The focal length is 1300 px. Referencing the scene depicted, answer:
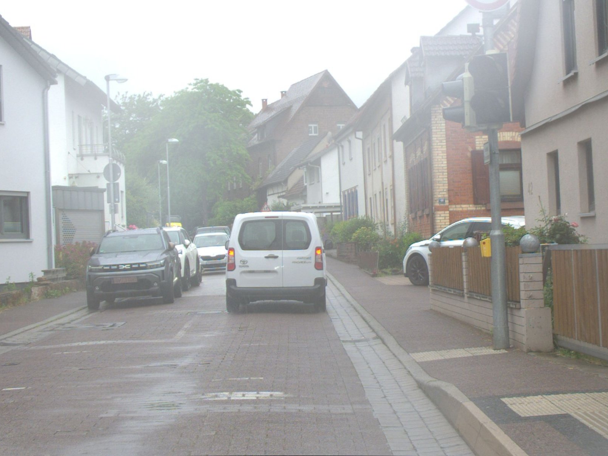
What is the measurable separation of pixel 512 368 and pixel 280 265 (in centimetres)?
1029

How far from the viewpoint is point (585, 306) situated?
12332 mm

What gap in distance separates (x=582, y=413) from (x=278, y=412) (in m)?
2.87

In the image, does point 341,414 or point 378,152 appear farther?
point 378,152

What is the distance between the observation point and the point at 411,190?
49940mm

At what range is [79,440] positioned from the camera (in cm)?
942

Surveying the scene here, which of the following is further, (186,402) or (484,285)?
(484,285)

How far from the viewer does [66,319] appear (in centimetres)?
2391

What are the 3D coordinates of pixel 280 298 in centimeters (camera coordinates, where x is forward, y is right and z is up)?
(2293, -41, -124)

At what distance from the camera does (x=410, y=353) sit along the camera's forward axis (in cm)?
1481

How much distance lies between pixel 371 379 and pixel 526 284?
2.33m

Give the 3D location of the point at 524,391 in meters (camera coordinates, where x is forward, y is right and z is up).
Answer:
(9.84, 1.66, -1.22)

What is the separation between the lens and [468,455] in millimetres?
8364

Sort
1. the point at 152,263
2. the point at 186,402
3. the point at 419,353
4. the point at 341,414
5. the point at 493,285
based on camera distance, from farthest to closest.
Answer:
the point at 152,263 > the point at 493,285 > the point at 419,353 > the point at 186,402 > the point at 341,414

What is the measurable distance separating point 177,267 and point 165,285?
0.56m

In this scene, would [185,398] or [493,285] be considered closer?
[185,398]

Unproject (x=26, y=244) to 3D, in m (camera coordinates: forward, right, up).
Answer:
(32.26, -6.90, -0.40)

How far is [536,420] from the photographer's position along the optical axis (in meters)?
8.43

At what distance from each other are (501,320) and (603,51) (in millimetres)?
4054

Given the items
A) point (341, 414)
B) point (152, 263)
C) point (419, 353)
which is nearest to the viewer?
point (341, 414)

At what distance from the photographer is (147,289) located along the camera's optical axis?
26.9m

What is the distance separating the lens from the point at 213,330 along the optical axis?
19.6m

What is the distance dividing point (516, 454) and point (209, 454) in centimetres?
222
